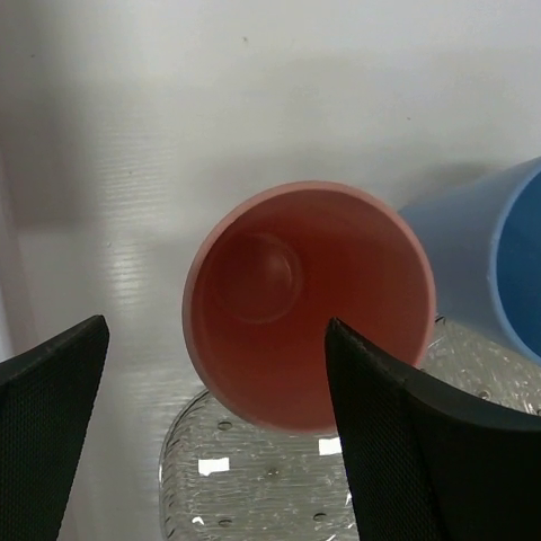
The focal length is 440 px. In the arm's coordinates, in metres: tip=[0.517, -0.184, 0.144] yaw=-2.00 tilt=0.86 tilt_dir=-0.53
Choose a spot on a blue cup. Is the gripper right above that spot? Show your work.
Blue cup: pixel (495, 287)
Going straight down, the gripper lands at: (201, 299)
Error right in the picture ~ 0.099 m
Error up in the picture ~ 0.012 m
Picture right, in the arm's axes = (cos(yaw), sin(yaw)) = (cos(-2.00), sin(-2.00)) = (-0.416, -0.909)
Picture up, in the arm's axes = (-sin(yaw), cos(yaw)) = (0.909, -0.416)
Move = error right * picture right + error up * picture up = 0.099 * (-0.416, -0.909) + 0.012 * (0.909, -0.416) = (-0.030, -0.095) m
New position = tip + move = (0.517, -0.184) + (-0.030, -0.095) = (0.487, -0.279) m
Distance to move = sqrt((-0.030)**2 + (-0.095)**2) = 0.100 m
Lined up (within 0.02 m)? 0.100 >= 0.02, so no
